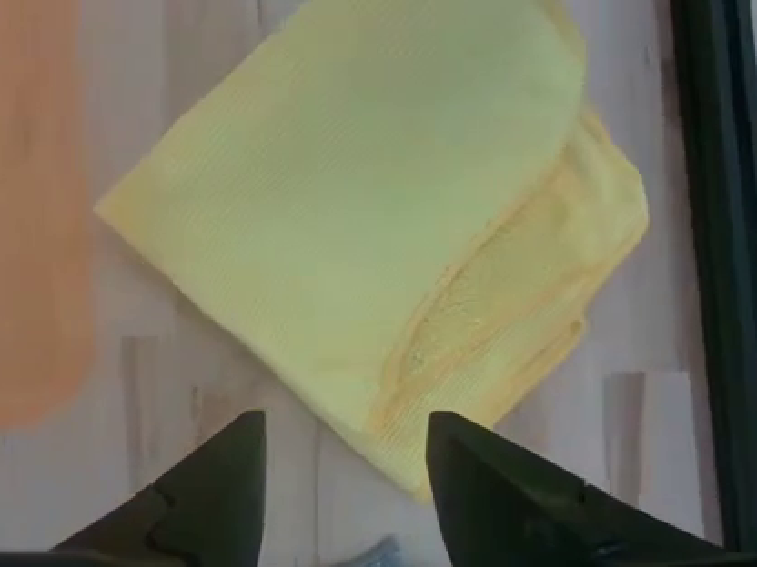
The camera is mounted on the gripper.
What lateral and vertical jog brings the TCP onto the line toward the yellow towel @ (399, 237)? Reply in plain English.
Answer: I'd say 1.2 in right and 0.4 in up.
